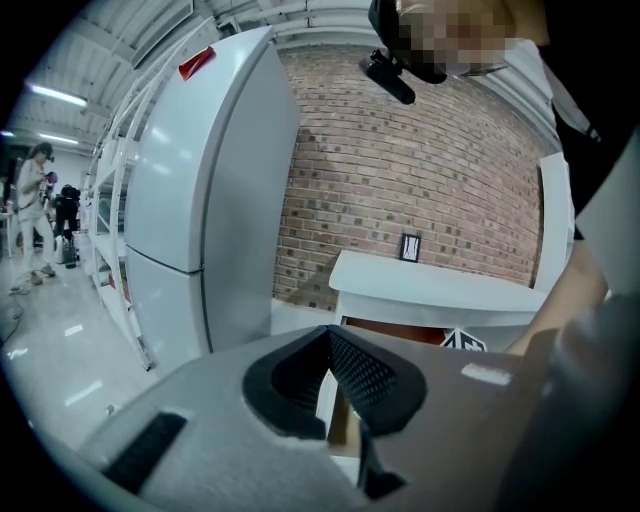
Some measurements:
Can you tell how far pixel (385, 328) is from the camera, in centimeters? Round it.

Pixel (385, 328) sits about 35 cm away.

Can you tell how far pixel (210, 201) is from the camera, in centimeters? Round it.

Pixel (210, 201) sits about 32 cm away.

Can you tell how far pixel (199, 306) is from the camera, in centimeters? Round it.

Pixel (199, 306) sits about 34 cm away.

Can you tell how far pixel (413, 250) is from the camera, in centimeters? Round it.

Pixel (413, 250) sits about 77 cm away.

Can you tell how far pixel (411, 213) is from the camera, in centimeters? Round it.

Pixel (411, 213) sits about 77 cm away.

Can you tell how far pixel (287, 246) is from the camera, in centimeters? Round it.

Pixel (287, 246) sits about 88 cm away.

